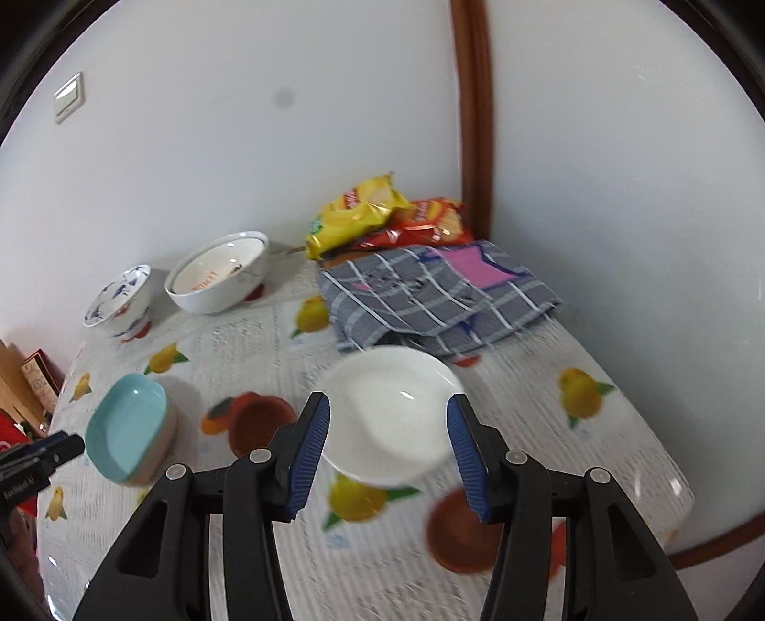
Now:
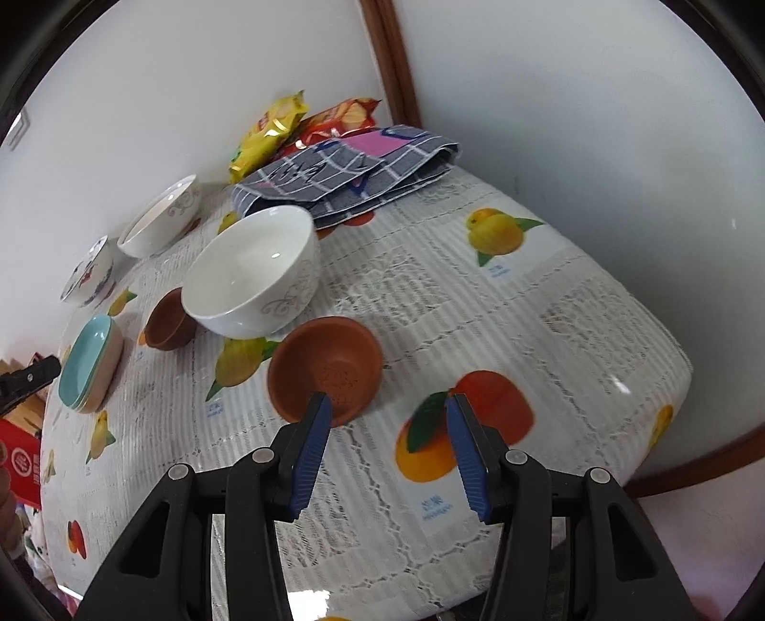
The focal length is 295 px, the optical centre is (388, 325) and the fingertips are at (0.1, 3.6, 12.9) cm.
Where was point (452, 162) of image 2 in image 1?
[550, 313]
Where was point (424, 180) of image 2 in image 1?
[526, 329]
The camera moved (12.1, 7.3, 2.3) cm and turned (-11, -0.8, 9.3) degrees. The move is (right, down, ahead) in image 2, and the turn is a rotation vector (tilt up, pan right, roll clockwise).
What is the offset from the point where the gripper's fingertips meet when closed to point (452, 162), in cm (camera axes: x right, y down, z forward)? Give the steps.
Same point in image 1: (550, 313)
Lens distortion: too large to triangulate
Depth by eye ~ 27.6 cm
Right of the camera ~ 6.8 cm
Down from the camera ~ -17.5 cm
Offset = (right, down, depth) - fingertips = (6.8, -17.5, 27.6) - (0.1, 3.6, 12.9) = (6.7, -21.1, 14.7) cm
Is that point where the fingertips would close? no
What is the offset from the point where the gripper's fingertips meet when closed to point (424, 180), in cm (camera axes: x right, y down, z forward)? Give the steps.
Same point in image 1: (526, 329)
Lens distortion: too large to triangulate
Depth by eye ~ 28.5 cm
Right of the camera ~ 3.8 cm
Down from the camera ~ -15.4 cm
Offset = (right, down, depth) - fingertips = (3.8, -15.4, 28.5) - (0.1, 3.6, 12.9) = (3.7, -19.0, 15.6) cm
Is that point where the fingertips would close? no
